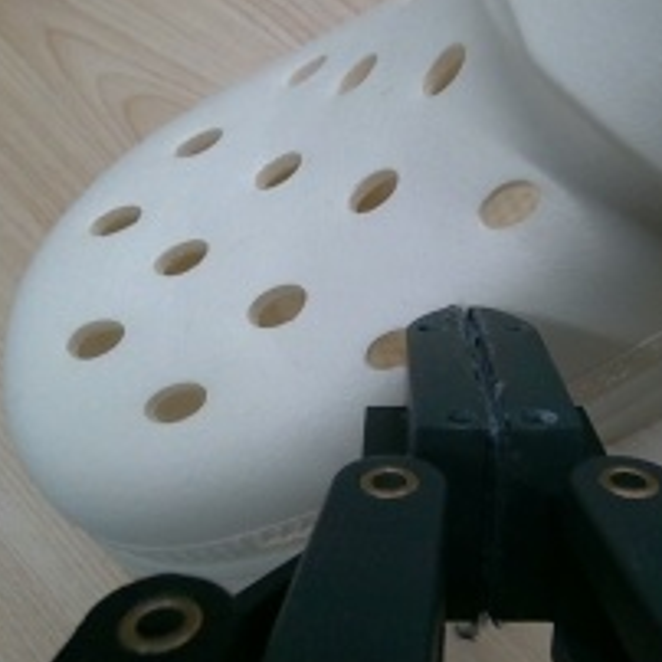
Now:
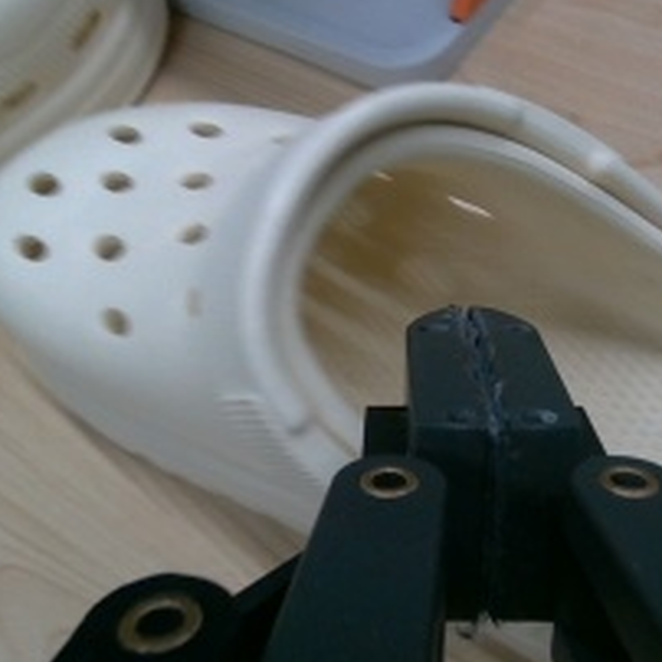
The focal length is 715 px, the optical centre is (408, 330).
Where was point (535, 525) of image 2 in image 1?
on the gripper
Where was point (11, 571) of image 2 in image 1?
[149, 100]
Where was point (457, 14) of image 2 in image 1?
out of view
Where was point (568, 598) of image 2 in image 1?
on the gripper
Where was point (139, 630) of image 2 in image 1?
on the gripper
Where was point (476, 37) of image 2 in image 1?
out of view
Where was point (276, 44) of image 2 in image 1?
out of view
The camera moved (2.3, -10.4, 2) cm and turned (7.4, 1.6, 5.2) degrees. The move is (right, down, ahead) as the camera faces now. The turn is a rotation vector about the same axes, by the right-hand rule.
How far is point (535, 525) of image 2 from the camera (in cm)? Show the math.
In image 1: it moves with the camera, so can't triangulate
Depth ≈ 7.8 cm
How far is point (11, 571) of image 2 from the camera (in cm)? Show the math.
In image 1: (149, 100)
Lens distortion: small
Corrected for the turn = (149, 100) rotated by (-7.4, -1.6, -5.2) degrees = (119, 221)
Parallax in y = 221 − 571 = -350 px
Pixels from centre = 221 − 330 = -109 px
Depth = (focal length × move down − pixels from centre × move ahead) ÷ parallax = (715 × (-10.4) − (-109) × 2) ÷ (-350) = (-7436 − (-218)) ÷ (-350) = -7218 ÷ (-350) = 20.6 cm
